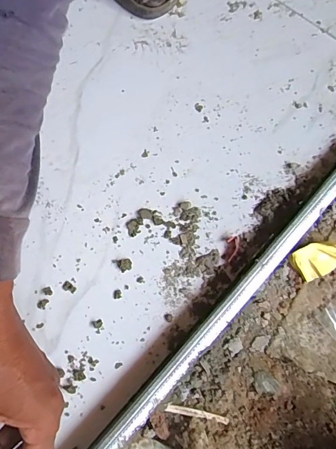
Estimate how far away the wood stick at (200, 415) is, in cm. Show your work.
Edge pixels: (165, 407), (229, 420)
Physical size ≈ 6.6 cm
Size in the image = sqrt((229 - 165)^2 + (420 - 407)^2) = 65 px
Focal length ≈ 350 px
Depth = focal length * physical size / size in the image = 350 * 6.6 / 65 = 35.5 cm
